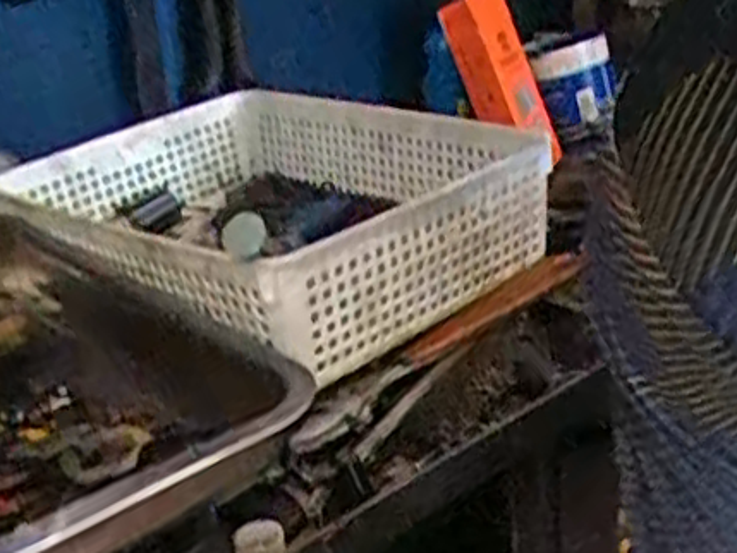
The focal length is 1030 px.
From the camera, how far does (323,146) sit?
31.48 inches

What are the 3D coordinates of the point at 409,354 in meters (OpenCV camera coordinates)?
(0.024, 0.045, 0.590)

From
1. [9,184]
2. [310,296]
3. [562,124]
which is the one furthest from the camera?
[562,124]

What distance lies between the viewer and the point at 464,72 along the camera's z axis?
2.988 feet

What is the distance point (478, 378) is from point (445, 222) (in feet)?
0.30

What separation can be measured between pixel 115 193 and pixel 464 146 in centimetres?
27.1

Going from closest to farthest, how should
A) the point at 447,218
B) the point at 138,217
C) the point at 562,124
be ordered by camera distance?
the point at 447,218 → the point at 138,217 → the point at 562,124

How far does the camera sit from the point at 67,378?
1.771 ft

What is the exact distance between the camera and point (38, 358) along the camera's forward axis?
0.54 meters

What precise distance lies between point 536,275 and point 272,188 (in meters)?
0.28

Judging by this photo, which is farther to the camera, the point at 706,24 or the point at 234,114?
the point at 706,24

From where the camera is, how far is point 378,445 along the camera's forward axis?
542 mm

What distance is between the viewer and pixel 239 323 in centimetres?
54.6

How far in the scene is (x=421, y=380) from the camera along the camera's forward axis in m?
0.58

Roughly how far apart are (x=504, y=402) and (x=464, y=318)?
0.216 ft

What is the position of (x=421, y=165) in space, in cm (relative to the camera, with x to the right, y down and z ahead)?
(3.8, -7.9, 74.1)

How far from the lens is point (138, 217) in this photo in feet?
2.64

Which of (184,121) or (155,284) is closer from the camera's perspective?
(155,284)

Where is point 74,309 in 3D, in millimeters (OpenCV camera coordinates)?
(-160, 18, 570)

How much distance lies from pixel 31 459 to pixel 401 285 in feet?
0.70

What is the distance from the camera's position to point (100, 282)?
59.8 cm

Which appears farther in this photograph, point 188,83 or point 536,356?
point 188,83

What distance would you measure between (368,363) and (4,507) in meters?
0.21
